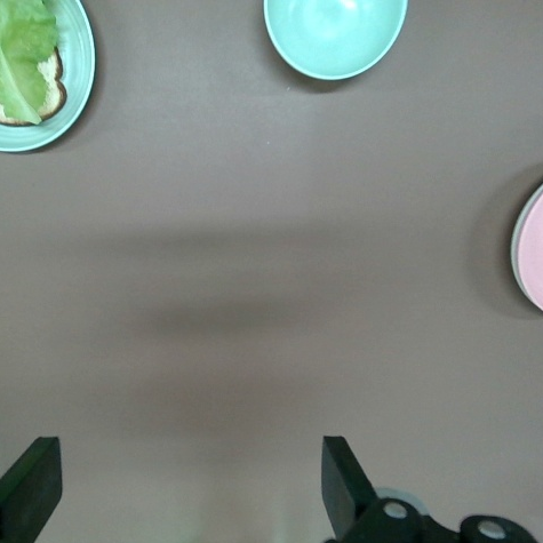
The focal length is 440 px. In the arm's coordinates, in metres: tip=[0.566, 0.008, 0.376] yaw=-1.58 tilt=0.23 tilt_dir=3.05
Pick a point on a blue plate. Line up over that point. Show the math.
Blue plate: pixel (327, 39)
Spot straight below the gripper: (217, 232)
Error right in the image ≈ 0.119 m
Error up in the image ≈ 0.202 m
Image right, in the arm's axes = (cos(yaw), sin(yaw)) = (cos(-1.58), sin(-1.58)) = (-0.009, -1.000)
Image up, in the arm's axes = (-sin(yaw), cos(yaw)) = (1.000, -0.009)
Move = error right × image right + error up × image up = 0.119 × (-0.009, -1.000) + 0.202 × (1.000, -0.009) = (0.201, -0.121) m
Target = tip + move = (0.566, 0.008) + (0.201, -0.121) = (0.767, -0.113) m
Length of the move = √(0.201² + (-0.121)²) = 0.235 m
Lined up already (within 0.02 m)? 0.235 ≥ 0.02, so no
